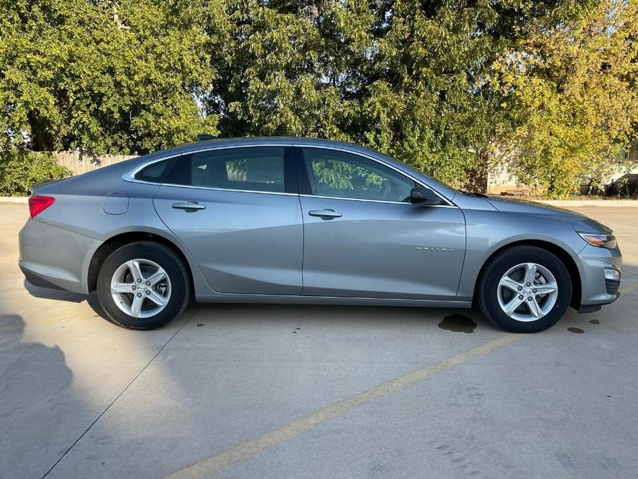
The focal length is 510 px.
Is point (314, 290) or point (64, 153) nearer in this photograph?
point (314, 290)

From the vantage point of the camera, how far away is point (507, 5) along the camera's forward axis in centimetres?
1261

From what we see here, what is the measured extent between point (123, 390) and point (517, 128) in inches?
540

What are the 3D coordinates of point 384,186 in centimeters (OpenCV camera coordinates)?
(56, -45, 433)

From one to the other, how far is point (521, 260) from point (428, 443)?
2.08m

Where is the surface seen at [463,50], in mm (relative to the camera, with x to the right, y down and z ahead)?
(3465, -4513, 12180)

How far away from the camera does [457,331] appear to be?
443cm

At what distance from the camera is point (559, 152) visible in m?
14.4

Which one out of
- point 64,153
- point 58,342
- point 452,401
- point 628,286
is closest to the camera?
point 452,401

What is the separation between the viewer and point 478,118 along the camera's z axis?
534 inches

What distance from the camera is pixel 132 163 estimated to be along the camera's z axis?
176 inches

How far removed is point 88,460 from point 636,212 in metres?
14.7

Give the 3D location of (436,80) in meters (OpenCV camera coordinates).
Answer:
(2.92, -3.93, 12.59)

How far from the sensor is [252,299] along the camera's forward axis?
438 cm

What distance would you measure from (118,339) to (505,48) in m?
12.8

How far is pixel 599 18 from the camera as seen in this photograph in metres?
13.8

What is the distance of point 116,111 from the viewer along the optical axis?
48.2 feet

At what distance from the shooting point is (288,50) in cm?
1227

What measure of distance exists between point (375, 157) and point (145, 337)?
246 cm

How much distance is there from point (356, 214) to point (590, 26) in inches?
525

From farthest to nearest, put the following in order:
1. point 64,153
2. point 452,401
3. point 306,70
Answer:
point 64,153
point 306,70
point 452,401

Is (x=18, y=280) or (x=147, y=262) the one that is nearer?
(x=147, y=262)
